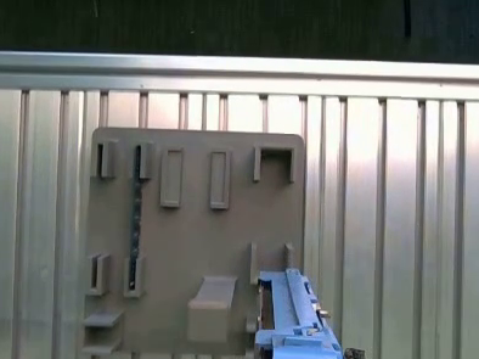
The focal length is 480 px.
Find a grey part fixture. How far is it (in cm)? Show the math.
Position in the image: (193, 209)
Endpoints: (86, 240), (301, 248)
Span in the image = √((301 - 86)² + (248 - 240)²) = 215 px
Real span ≈ 20.8 cm
Depth = focal length · real span / span in the image = 480 · 20.8 / 215 = 46.4 cm
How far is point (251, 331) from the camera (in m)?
0.455
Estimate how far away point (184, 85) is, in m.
0.475
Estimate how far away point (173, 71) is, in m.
0.476
